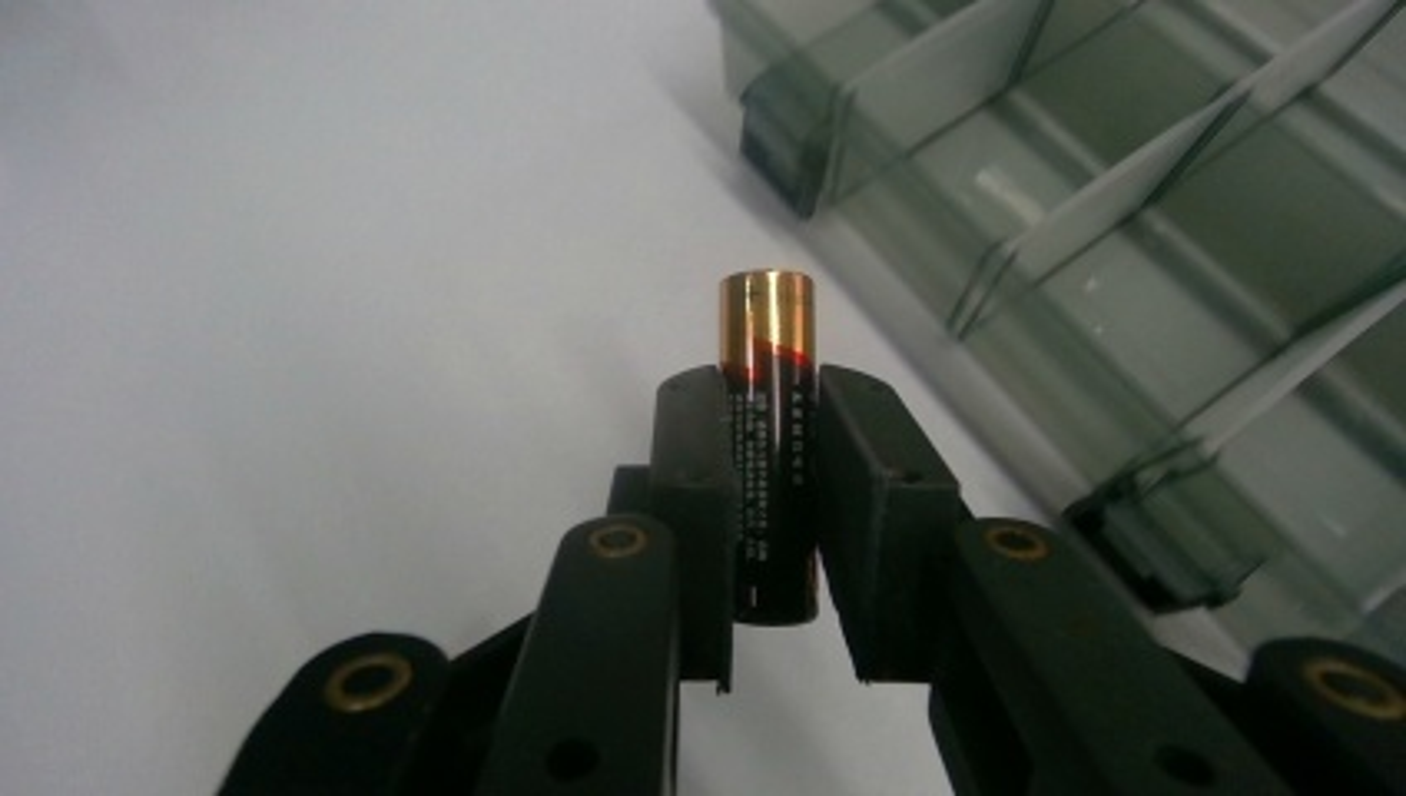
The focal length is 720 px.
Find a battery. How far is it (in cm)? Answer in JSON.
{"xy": [767, 296], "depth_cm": 9.9}
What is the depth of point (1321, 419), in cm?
16.1
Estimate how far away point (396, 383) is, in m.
0.182
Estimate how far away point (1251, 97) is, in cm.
15.2
